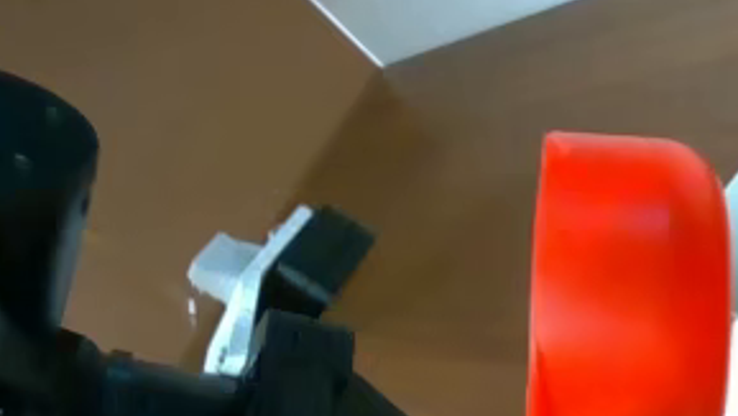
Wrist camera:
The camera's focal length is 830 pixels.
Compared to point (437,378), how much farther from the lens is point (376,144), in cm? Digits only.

39.1

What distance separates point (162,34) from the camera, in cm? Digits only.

104.4

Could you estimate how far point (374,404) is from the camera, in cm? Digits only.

27.4

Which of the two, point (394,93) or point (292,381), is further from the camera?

point (394,93)

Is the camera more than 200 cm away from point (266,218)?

no

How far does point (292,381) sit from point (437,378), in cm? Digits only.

37.1

